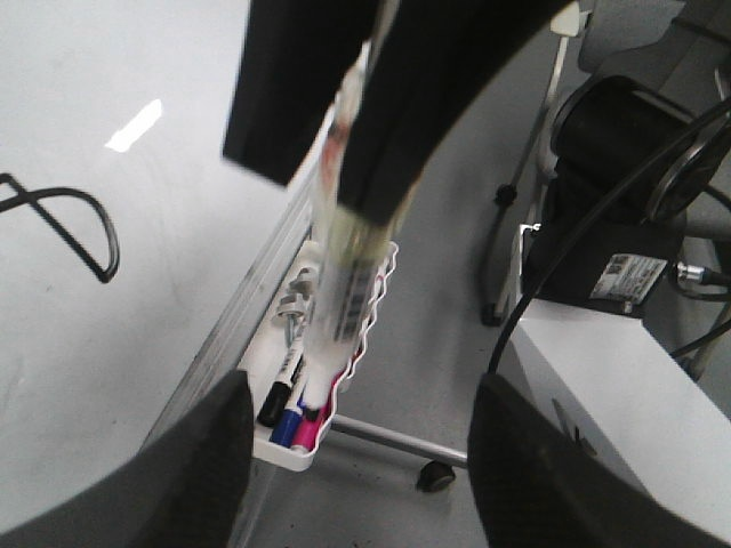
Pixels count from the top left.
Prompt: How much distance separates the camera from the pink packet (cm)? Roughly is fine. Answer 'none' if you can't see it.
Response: none

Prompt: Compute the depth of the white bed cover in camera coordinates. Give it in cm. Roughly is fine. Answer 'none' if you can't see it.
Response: none

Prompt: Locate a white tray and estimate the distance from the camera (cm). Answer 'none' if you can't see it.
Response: x=275, y=443, 40 cm

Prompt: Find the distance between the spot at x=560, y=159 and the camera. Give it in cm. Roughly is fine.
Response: 39 cm

